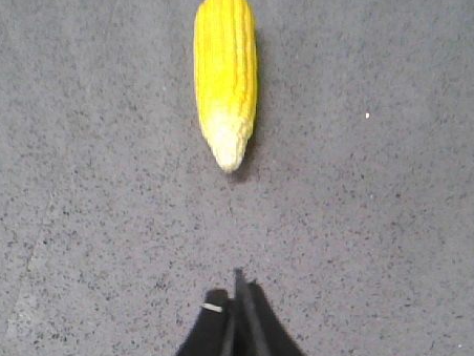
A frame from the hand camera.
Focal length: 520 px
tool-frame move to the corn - 0.01 meters left, 0.03 meters up and 0.30 meters forward
